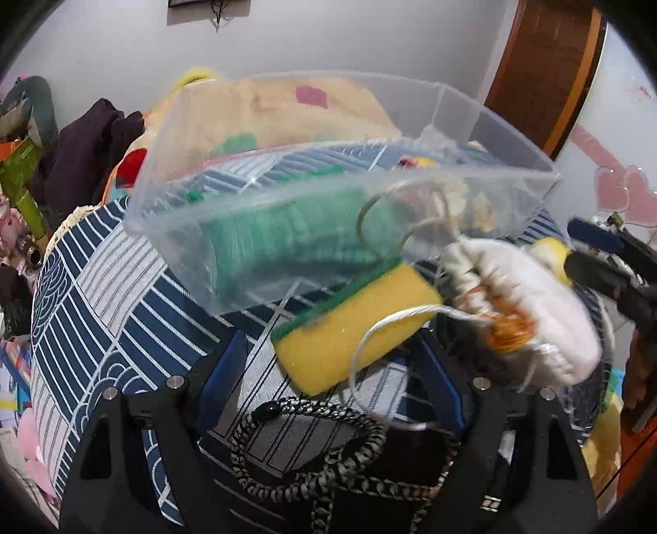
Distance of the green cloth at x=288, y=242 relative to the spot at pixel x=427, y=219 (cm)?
~6.3 cm
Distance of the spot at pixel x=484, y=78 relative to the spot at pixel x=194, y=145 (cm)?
~236.9 cm
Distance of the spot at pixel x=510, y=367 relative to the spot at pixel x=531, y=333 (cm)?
~2.1 cm
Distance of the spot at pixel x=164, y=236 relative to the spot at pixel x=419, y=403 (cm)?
~12.8 cm
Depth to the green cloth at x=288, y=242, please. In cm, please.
~8.9 cm
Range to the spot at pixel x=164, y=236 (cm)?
~6.5 cm
